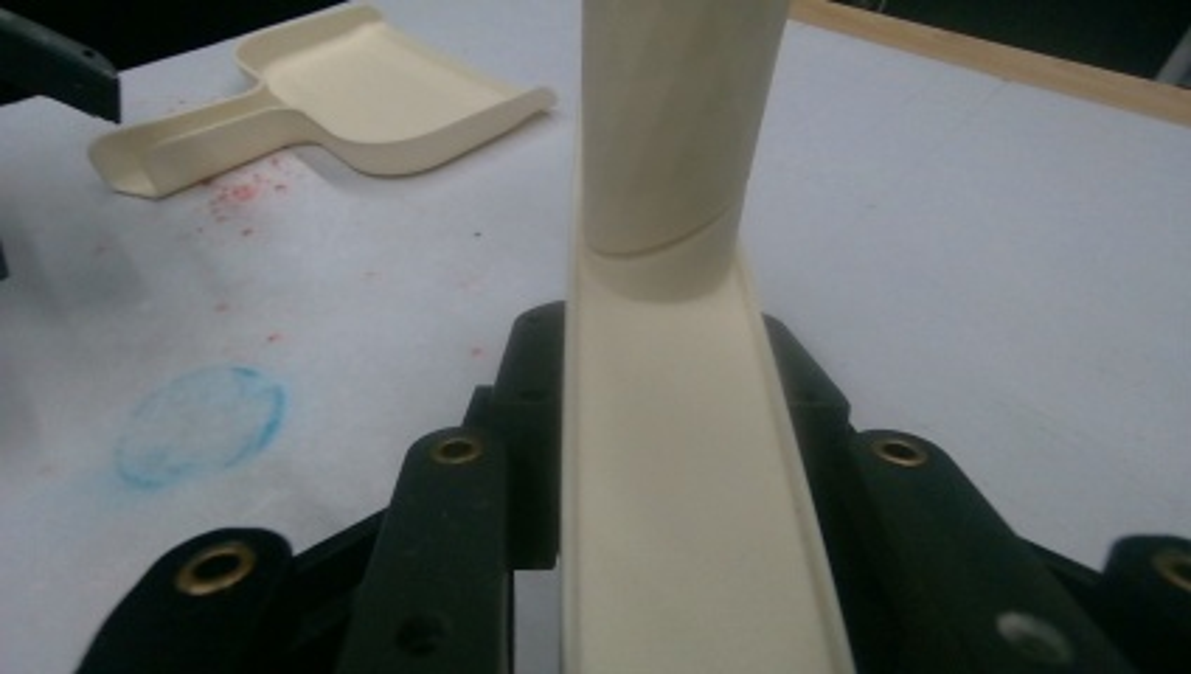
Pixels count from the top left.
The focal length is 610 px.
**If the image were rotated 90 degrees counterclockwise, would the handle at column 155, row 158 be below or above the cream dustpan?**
below

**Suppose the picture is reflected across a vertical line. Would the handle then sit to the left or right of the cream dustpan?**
right

